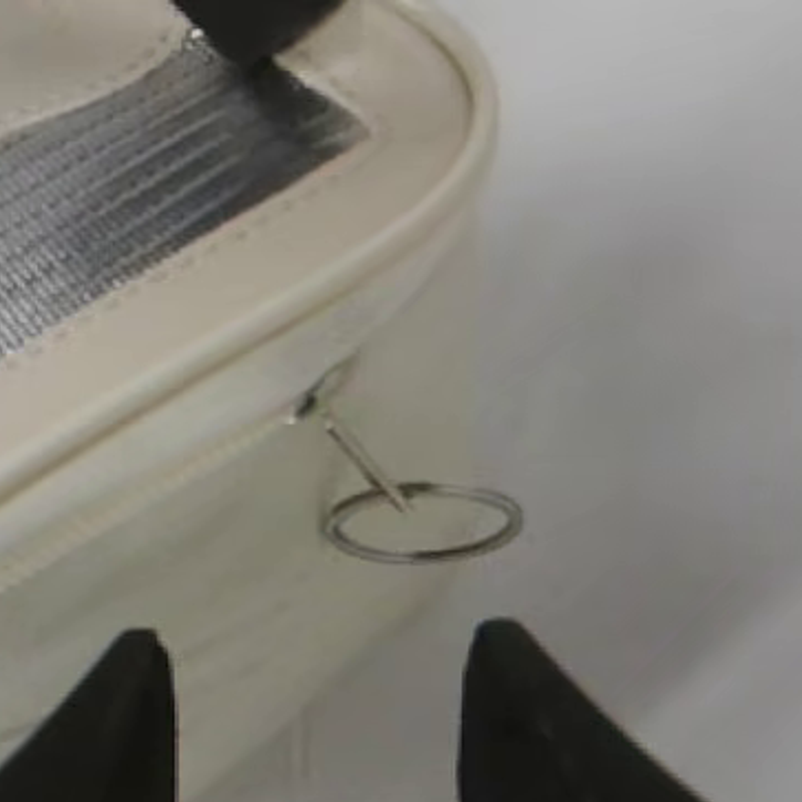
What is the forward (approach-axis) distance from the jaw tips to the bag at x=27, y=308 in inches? 1.0
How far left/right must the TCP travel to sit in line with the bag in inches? 1.3 to the left
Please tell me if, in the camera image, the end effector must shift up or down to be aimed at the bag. up
